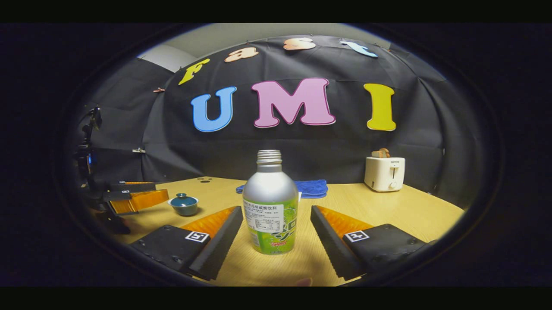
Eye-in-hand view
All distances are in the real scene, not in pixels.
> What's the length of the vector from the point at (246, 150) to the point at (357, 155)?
about 52.5 centimetres
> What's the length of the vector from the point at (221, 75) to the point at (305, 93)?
about 51.3 centimetres
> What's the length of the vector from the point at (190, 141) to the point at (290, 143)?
about 60.2 centimetres
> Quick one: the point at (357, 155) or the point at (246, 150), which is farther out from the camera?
the point at (246, 150)
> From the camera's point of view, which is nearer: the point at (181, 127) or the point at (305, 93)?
the point at (305, 93)
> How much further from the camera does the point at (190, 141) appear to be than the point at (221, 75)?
about 14.9 centimetres
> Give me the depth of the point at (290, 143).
about 55.7 centimetres
